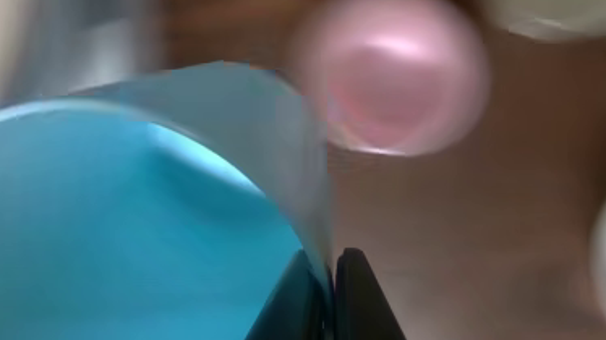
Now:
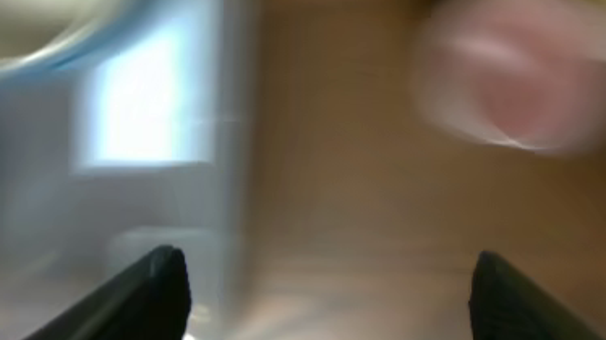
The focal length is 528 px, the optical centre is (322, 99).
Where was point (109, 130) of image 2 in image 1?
hidden
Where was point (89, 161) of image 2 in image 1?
hidden
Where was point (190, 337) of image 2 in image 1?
out of view
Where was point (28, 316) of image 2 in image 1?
out of view
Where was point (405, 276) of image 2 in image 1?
hidden
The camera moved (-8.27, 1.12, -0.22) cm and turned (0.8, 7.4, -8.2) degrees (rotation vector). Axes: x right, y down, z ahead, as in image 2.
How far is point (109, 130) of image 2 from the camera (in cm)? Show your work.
Same point in image 1: hidden, so can't triangulate
Depth by eye ≈ 33.0 cm
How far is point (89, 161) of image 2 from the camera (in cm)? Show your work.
Same point in image 1: hidden, so can't triangulate
Depth by eye ≈ 33.0 cm
